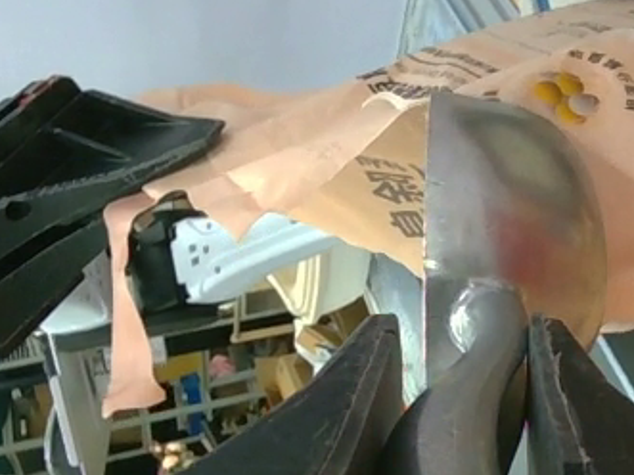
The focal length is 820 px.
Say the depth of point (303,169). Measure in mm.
Maybe 274 mm.
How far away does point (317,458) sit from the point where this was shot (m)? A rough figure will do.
The camera is 0.08 m from point (317,458).
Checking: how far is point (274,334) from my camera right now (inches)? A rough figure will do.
The depth is 167 in.
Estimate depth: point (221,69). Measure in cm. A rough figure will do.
It's roughly 85 cm from the lens.
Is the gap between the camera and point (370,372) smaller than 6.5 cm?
No
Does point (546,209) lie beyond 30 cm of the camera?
No
